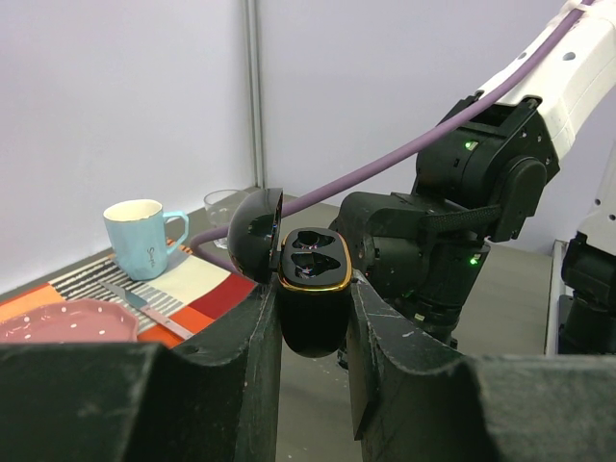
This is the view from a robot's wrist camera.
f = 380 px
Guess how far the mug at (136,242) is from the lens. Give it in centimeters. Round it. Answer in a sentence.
The estimated depth of the mug at (136,242) from the camera is 55 cm.
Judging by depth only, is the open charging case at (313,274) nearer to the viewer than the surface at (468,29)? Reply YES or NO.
YES
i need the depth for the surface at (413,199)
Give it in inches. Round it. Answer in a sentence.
Along the camera's viewing axis, the surface at (413,199) is 11 in out.
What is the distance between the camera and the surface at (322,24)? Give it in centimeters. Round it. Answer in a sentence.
The surface at (322,24) appears at a camera distance of 81 cm.
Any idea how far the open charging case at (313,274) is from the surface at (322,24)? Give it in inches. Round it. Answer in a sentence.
Measured in 3D, the distance from the open charging case at (313,274) to the surface at (322,24) is 33 in.
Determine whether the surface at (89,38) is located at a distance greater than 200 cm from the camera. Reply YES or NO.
NO
